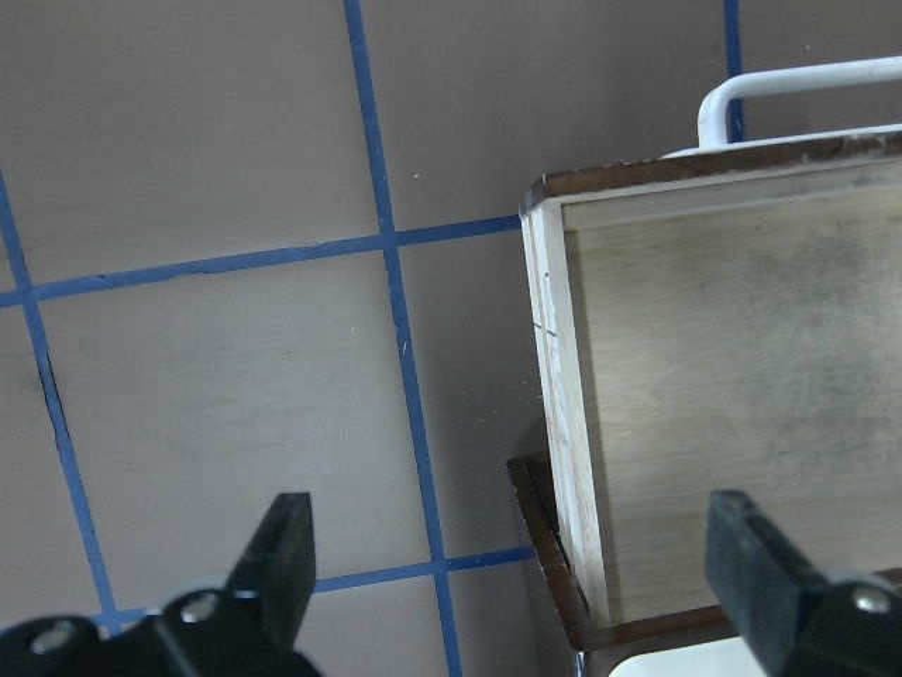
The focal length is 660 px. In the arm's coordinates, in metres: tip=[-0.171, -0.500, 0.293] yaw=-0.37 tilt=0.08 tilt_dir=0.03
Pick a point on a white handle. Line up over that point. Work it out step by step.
White handle: at (868, 71)
Where the gripper would land: (456, 318)
Error right in the picture ≈ 0.181 m
Error up in the picture ≈ 0.127 m
Picture right, in the arm's axes = (cos(yaw), sin(yaw)) = (cos(-0.37), sin(-0.37)) = (0.932, -0.362)
Picture up, in the arm's axes = (-sin(yaw), cos(yaw)) = (0.362, 0.932)
Move = error right * picture right + error up * picture up = 0.181 * (0.932, -0.362) + 0.127 * (0.362, 0.932) = (0.215, 0.053) m
New position = tip + move = (-0.171, -0.500) + (0.215, 0.053) = (0.044, -0.447) m
Distance to move = sqrt(0.215^2 + 0.053^2) = 0.221 m
Lined up to begin with (within 0.02 m)? 0.221 >= 0.02, so no
